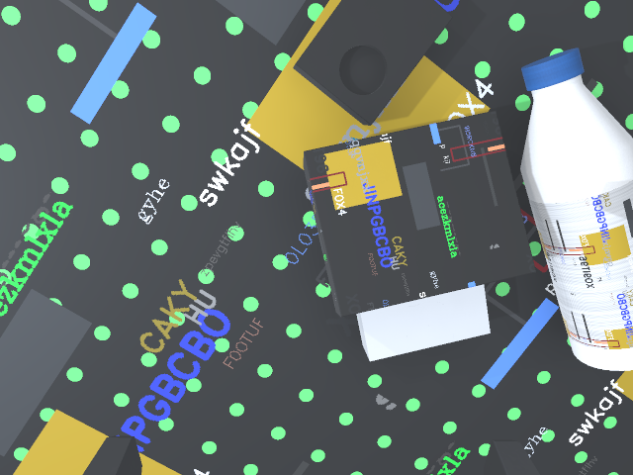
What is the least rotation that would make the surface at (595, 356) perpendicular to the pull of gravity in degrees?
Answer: 62
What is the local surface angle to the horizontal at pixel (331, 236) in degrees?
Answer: 17
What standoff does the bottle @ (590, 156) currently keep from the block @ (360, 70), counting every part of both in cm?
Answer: 4.8
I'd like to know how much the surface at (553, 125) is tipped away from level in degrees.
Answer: 52
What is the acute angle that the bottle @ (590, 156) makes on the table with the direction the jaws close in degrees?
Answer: 68
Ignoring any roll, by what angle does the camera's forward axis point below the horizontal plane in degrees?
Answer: 76
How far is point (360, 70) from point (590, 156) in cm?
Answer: 13.2
